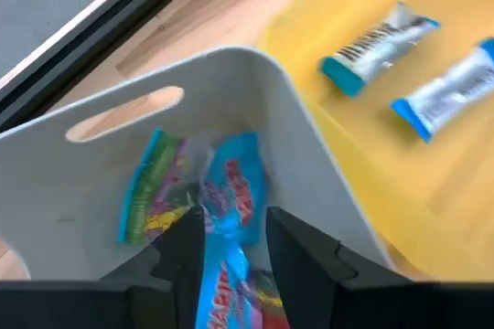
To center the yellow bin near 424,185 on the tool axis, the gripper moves 135 mm to the right and 24 mm down.
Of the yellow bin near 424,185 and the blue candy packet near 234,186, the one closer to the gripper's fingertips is the blue candy packet.
